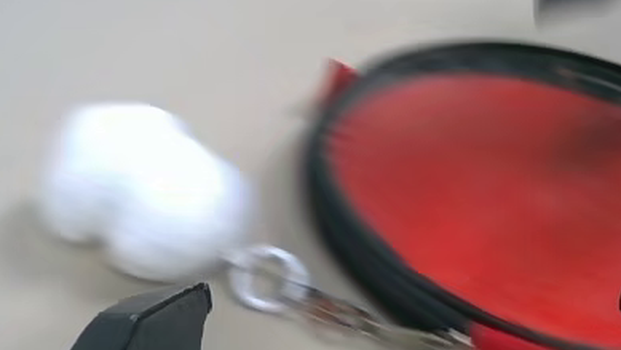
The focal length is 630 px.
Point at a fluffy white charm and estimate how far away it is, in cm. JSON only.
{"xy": [131, 184], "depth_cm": 17.2}
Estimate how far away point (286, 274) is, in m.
0.195
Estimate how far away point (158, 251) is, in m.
0.175
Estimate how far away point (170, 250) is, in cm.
17.5
